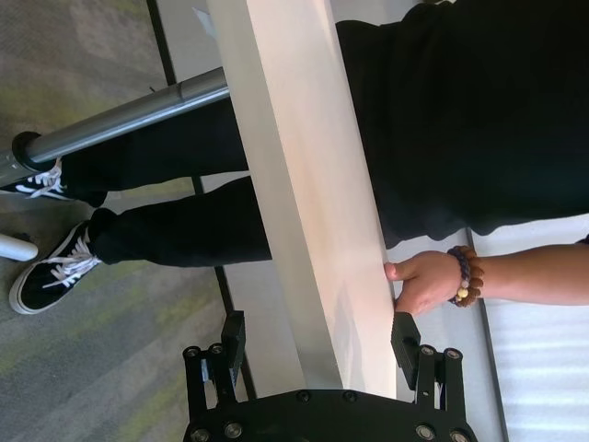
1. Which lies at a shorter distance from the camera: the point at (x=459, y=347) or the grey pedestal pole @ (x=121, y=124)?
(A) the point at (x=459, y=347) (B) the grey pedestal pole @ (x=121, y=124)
B
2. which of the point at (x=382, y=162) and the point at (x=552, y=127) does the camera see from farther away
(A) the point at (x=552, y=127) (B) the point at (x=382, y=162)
B
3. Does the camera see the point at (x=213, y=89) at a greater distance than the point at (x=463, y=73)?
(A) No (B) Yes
A
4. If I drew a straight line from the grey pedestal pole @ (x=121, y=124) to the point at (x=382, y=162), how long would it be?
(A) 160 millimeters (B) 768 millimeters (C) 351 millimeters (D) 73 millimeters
C
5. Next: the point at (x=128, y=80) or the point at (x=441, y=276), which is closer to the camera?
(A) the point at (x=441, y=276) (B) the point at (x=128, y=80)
A
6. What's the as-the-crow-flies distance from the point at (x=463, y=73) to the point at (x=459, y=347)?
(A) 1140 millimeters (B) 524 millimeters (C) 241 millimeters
A
